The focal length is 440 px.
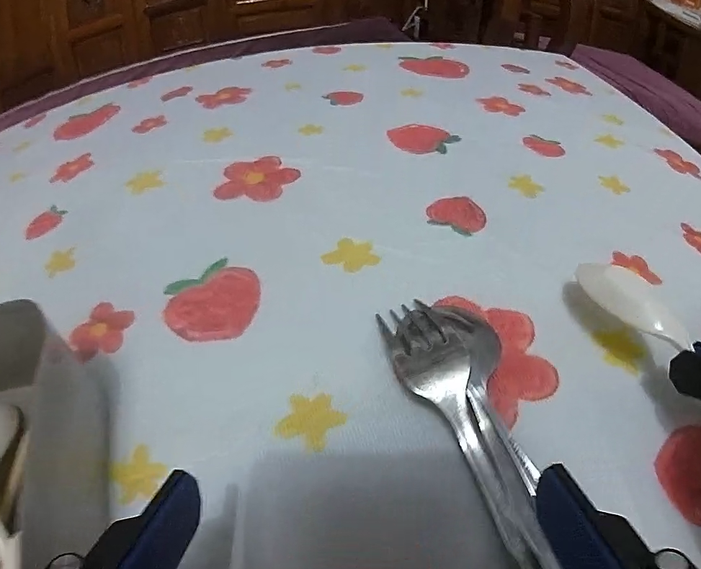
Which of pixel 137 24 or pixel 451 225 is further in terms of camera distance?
pixel 137 24

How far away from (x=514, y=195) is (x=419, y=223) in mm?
74

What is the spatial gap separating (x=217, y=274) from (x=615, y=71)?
3.491 ft

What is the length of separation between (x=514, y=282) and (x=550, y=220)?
0.067 meters

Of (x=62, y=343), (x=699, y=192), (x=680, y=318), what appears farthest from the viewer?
(x=699, y=192)

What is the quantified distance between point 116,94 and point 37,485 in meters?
0.492

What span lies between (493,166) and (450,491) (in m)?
0.226

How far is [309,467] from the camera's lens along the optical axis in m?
0.149

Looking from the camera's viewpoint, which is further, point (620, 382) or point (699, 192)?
point (699, 192)

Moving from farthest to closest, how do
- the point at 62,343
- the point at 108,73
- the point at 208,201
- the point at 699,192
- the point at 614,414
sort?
the point at 108,73
the point at 699,192
the point at 208,201
the point at 614,414
the point at 62,343

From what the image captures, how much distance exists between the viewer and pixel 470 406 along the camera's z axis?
0.152m

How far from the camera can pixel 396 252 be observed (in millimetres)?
228

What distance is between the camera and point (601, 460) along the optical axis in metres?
0.146

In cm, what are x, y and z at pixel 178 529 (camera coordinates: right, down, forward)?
(-4.5, 6.0, 9.3)

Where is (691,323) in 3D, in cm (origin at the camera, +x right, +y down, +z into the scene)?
(19.1, 1.4, 19.5)

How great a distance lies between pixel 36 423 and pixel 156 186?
0.214 m

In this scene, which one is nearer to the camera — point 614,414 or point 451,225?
point 614,414

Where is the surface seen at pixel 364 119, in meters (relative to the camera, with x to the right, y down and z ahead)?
(0.010, -0.133, 0.340)

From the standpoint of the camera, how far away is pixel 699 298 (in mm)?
208

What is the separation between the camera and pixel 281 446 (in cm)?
15.6

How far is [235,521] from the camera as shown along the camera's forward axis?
0.443ft

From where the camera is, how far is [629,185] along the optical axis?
11.39 inches

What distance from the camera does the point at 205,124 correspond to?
0.348 meters
